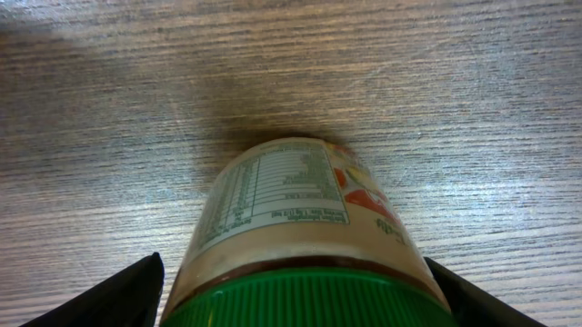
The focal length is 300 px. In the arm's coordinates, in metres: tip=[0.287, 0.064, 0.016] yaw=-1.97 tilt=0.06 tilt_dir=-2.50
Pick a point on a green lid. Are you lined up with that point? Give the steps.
Green lid: at (304, 296)
Where the gripper would land: (284, 216)
Gap right in the image ≈ 0.001 m
Gap up in the image ≈ 0.031 m, after correcting for the viewing angle (in raw pixels, the point is below the landing spot)
Image right, in the arm's axes = (cos(yaw), sin(yaw)) = (cos(-1.97), sin(-1.97)) = (-0.389, -0.921)
Image up, in the arm's axes = (-sin(yaw), cos(yaw)) = (0.921, -0.389)
Move = gap right · image right + gap up · image up = 0.001 · (-0.389, -0.921) + 0.031 · (0.921, -0.389) = (0.028, -0.013) m
Target = tip + move = (0.287, 0.064) + (0.028, -0.013) = (0.315, 0.051) m
Distance to move = √(0.028² + (-0.013)²) = 0.031 m
Lined up (within 0.02 m)? 0.031 ≥ 0.02, so no
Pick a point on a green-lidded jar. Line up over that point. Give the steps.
Green-lidded jar: at (304, 259)
Where the gripper would land: (284, 216)
Gap right in the image ≈ 0.002 m
Gap up in the image ≈ 0.033 m, after correcting for the viewing angle (in raw pixels, the point is below the landing spot)
Image right, in the arm's axes = (cos(yaw), sin(yaw)) = (cos(-1.97), sin(-1.97)) = (-0.389, -0.921)
Image up, in the arm's axes = (-sin(yaw), cos(yaw)) = (0.921, -0.389)
Move = gap right · image right + gap up · image up = 0.002 · (-0.389, -0.921) + 0.033 · (0.921, -0.389) = (0.030, -0.015) m
Target = tip + move = (0.287, 0.064) + (0.030, -0.015) = (0.317, 0.049) m
Distance to move = √(0.030² + (-0.015)²) = 0.034 m
Lined up before moving (within 0.02 m)? 0.034 ≥ 0.02, so no
